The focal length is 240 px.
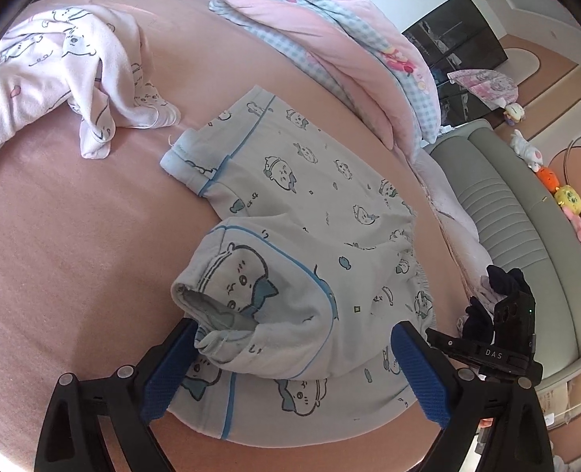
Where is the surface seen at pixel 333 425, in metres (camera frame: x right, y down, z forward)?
(0.025, 0.111, 0.110)

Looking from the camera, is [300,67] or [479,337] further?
[300,67]

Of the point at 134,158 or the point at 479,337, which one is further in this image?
the point at 479,337

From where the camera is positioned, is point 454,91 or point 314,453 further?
point 454,91

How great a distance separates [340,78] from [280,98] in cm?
42.0

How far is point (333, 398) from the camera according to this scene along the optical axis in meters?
0.122

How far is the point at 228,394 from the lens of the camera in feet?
0.298

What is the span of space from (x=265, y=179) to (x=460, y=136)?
1.684m

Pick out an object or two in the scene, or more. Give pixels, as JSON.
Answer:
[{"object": "pink bed", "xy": [62, 259]}]

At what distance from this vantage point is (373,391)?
5.62 inches

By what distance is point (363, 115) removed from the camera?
0.704m

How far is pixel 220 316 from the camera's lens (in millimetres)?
95

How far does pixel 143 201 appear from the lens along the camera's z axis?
121 mm

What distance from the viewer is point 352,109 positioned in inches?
28.19

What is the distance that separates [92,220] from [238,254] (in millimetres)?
81

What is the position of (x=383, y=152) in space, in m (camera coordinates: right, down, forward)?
(0.273, -0.250, 0.655)

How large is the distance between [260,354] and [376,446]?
5.49 inches

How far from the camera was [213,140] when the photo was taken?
0.584 ft
